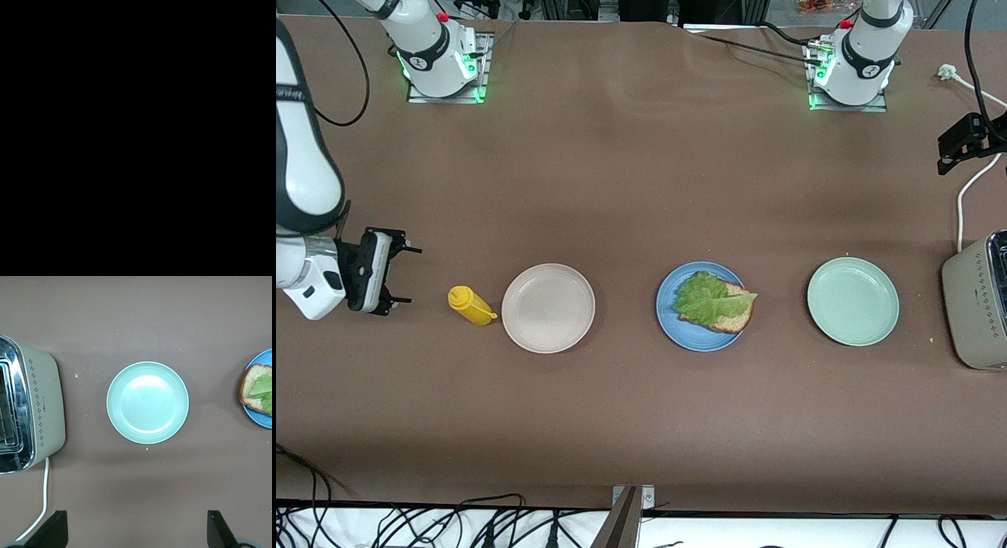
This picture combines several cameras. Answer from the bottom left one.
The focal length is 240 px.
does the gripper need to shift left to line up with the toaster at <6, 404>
yes
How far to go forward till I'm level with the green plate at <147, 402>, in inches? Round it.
17 in
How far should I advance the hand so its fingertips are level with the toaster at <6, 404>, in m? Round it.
0.28 m
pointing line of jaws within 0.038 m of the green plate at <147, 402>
no
